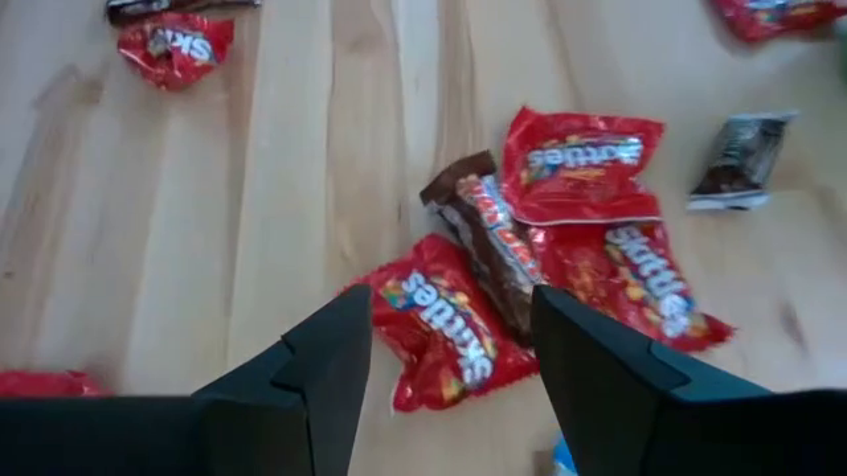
Input: With y measured downward from the top of the image, whose center has the higher y number, the red packet at x=444, y=336 or the brown bar?
Output: the red packet
Input: With y measured upward from the image's bottom edge, which of the red packet at x=444, y=336 or the brown bar comes first when sorting by y ascending?
Output: the red packet
